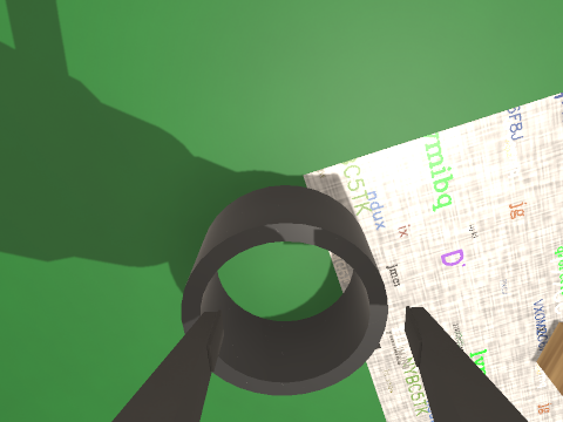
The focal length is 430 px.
For this image, determine the depth of the spot at pixel 9,224.
Around 23.0cm
For this image, determine the depth of the spot at pixel 280,326.
Around 24.7cm
For this image, determine the depth of the spot at pixel 421,142.
Around 21.0cm
For this image, determine the depth of the spot at pixel 40,68.
Around 20.0cm
For this image, determine the depth of the spot at pixel 20,106.
Around 20.7cm
For this image, determine the depth of the spot at pixel 262,265.
Around 23.8cm
What's the z-distance of the spot at pixel 230,7 from the camera?
Around 18.9cm
I want to know how far the spot at pixel 9,224 is from the spot at pixel 40,68.
Around 8.2cm
